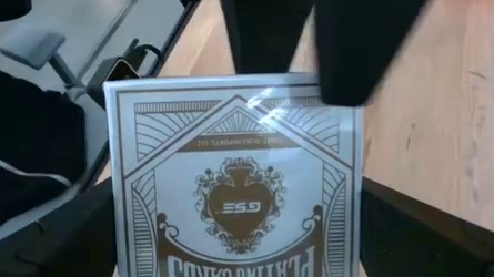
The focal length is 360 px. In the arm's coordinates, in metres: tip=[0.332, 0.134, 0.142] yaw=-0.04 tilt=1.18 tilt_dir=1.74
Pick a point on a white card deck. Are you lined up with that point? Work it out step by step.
White card deck: at (237, 154)
Going straight down, the gripper lands at: (233, 190)
Offset right in the image ≈ 0.009 m
Offset up in the image ≈ -0.004 m
Image right, in the arm's axes = (cos(yaw), sin(yaw)) = (cos(-0.04), sin(-0.04)) = (0.999, -0.040)
Image up, in the arm's axes = (-sin(yaw), cos(yaw)) = (0.040, 0.999)
Move = offset right × image right + offset up × image up = 0.009 × (0.999, -0.040) + (-0.004) × (0.040, 0.999) = (0.009, -0.004) m
Target = tip + move = (0.332, 0.134) + (0.009, -0.004) = (0.341, 0.130) m
Length of the move = √(0.009² + (-0.004)²) = 0.010 m
Lined up (within 0.02 m)? 0.010 < 0.02, so yes
